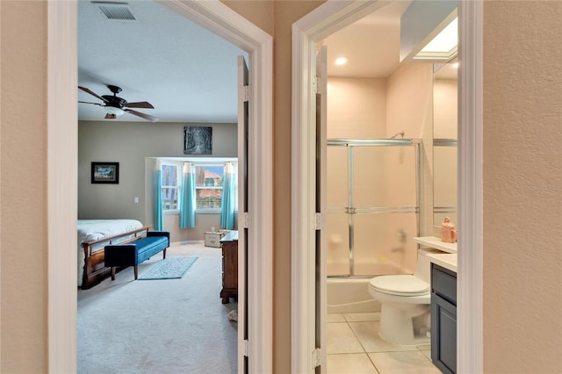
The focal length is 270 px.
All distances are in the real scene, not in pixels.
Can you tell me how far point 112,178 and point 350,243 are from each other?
554cm

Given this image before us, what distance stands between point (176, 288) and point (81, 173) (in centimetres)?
422

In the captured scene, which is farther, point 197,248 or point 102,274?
point 197,248

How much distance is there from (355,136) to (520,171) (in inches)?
117

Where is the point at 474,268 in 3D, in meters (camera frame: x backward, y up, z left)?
(-0.69, -0.21, -0.50)

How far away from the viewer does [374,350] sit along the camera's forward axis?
7.22 ft

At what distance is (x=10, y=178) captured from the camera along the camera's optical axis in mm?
690

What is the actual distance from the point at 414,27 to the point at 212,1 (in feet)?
5.15

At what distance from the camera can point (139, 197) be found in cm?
614

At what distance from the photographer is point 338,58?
3.01m

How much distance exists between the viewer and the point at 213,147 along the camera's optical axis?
20.7 ft

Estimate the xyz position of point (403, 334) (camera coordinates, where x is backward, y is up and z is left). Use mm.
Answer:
(-2256, -1230, -1019)

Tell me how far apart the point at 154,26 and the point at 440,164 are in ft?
9.70

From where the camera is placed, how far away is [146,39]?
9.09 feet

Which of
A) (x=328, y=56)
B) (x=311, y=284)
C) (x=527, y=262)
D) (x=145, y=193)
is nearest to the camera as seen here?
(x=527, y=262)

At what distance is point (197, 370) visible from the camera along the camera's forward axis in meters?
1.97

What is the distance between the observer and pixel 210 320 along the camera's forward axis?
273cm

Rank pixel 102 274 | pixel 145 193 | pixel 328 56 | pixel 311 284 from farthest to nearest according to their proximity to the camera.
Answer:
pixel 145 193 > pixel 102 274 > pixel 328 56 > pixel 311 284

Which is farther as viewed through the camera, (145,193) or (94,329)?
(145,193)

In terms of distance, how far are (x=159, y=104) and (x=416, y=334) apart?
5.11m

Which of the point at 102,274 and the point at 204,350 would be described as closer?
the point at 204,350

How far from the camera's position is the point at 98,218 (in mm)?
6062

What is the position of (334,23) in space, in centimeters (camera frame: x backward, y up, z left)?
(-129, 78, -25)
